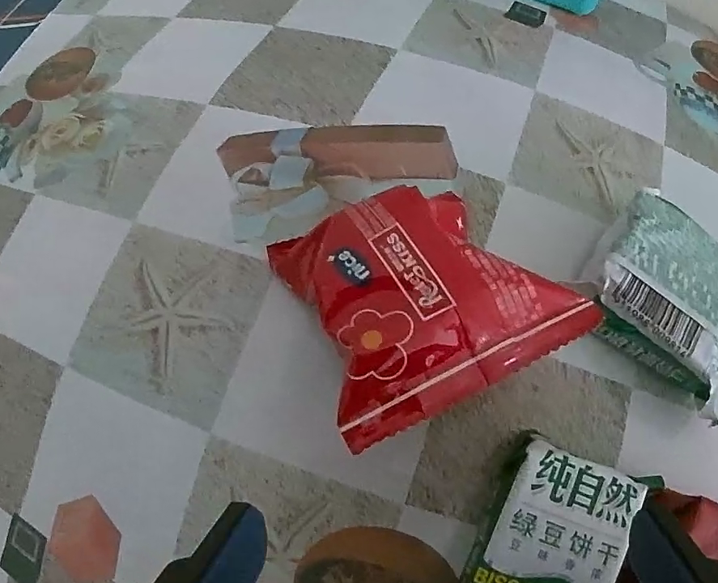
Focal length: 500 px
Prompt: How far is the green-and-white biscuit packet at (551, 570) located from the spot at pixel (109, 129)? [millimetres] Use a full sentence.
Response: The Euclidean distance from the green-and-white biscuit packet at (551, 570) to the spot at pixel (109, 129) measures 248 millimetres.

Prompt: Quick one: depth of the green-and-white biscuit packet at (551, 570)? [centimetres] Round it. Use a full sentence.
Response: Relative to the camera, the green-and-white biscuit packet at (551, 570) sits at a depth of 11 centimetres.

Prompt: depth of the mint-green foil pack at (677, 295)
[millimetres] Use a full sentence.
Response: Relative to the camera, the mint-green foil pack at (677, 295) sits at a depth of 138 millimetres.

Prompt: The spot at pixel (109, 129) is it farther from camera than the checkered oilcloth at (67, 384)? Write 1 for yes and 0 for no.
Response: 1

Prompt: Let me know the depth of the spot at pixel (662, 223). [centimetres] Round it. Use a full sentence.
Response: Measured from the camera, the spot at pixel (662, 223) is 15 centimetres away.

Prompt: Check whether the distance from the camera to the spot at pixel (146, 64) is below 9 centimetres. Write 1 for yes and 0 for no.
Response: 0

